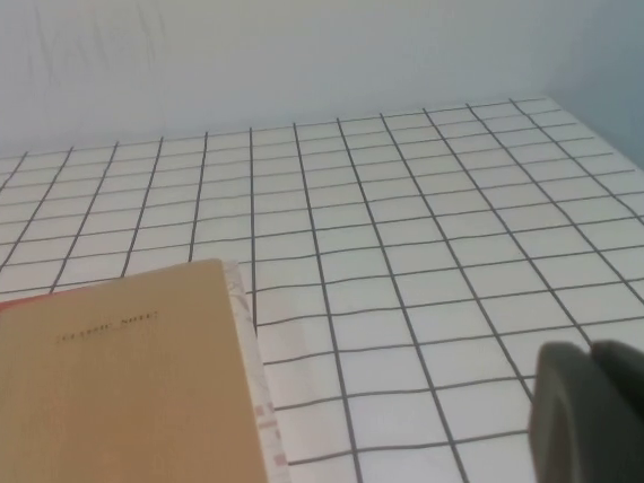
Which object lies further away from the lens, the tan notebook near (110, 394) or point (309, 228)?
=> Between the tan notebook near (110, 394) and point (309, 228), the more distant from the lens is point (309, 228).
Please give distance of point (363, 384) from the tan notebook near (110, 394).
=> Point (363, 384) and the tan notebook near (110, 394) sit about 0.132 m from each other.
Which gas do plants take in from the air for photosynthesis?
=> Carbon dioxide
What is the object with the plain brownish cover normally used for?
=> Writing notes
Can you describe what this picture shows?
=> A tan notebook lies on a white surface marked with a grid of dark lines, with a blurry dark gripper part at the lower right.
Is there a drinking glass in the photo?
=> No, there is no drinking glass in view.
